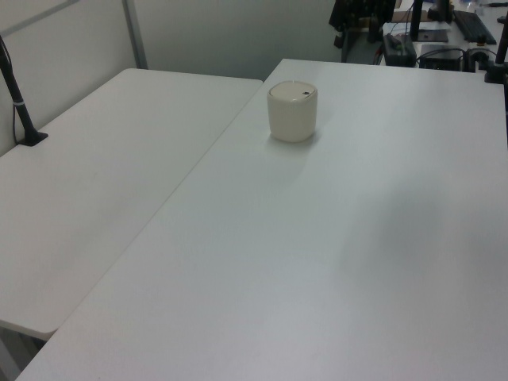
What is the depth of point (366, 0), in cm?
96.9
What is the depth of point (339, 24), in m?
0.972
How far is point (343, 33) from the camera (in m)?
0.998
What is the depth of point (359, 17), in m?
0.981
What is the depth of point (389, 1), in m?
1.007
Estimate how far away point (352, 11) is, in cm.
98.8
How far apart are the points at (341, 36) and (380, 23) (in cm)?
9.7
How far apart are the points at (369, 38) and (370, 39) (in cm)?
0.3
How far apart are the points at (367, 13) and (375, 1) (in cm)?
2.7
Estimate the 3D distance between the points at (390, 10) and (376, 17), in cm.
3.8
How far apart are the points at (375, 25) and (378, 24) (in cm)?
1.4
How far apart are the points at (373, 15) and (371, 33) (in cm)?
5.5
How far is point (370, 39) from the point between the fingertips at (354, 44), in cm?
4.4
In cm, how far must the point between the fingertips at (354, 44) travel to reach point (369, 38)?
4.4
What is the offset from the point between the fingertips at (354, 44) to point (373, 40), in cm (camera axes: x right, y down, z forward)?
4.3, -1.1, 0.8
